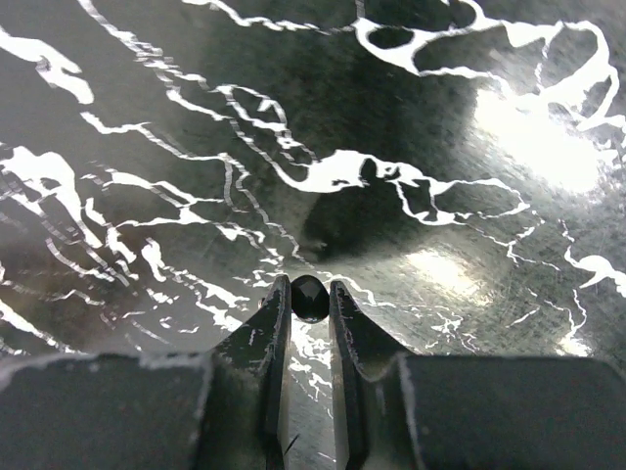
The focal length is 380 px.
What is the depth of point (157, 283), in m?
0.196
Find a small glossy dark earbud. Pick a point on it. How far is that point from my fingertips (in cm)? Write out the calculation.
Where the fingertips would meet: pixel (312, 289), depth: about 14.9 cm
Small glossy dark earbud: pixel (309, 294), depth: about 14.2 cm
Ahead = object depth - fingertip depth = 14.2 - 14.9 = -0.7 cm
Right of the fingertips: about -0.1 cm
Down from the fingertips: about 0.1 cm
Total distance = sqrt(ahead^2 + right^2 + down^2) = sqrt((-0.7)^2 + (-0.1)^2 + 0.1^2) = 0.7 cm
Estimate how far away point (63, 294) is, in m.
0.221
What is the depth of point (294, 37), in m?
0.123
